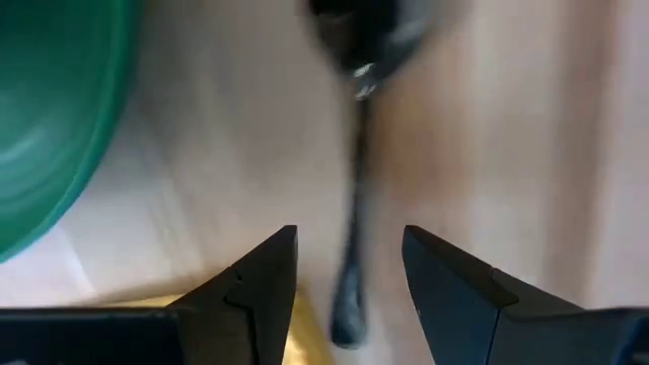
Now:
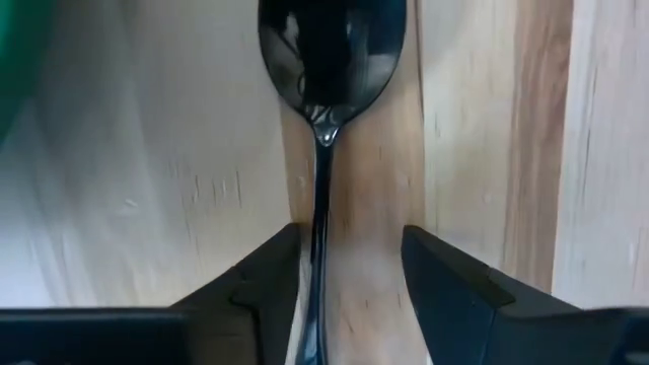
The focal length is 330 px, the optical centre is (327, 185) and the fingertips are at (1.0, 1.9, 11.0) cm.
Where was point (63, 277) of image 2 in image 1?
[167, 224]
